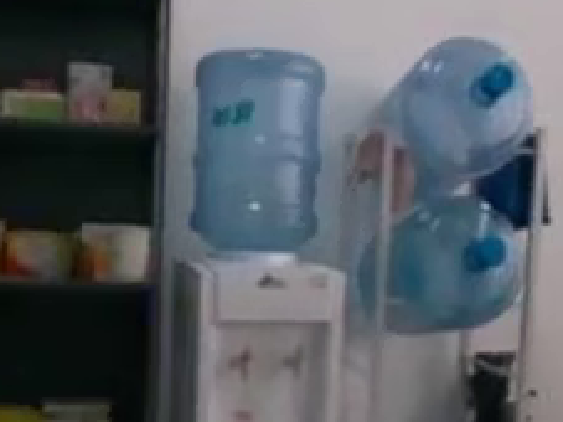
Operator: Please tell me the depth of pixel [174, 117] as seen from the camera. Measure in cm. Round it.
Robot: about 186 centimetres
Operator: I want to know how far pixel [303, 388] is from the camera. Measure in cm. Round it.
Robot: about 161 centimetres
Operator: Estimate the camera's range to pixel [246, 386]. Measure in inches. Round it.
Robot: about 62 inches
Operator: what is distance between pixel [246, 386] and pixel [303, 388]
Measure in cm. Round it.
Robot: about 12 centimetres
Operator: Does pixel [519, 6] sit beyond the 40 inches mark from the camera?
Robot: yes
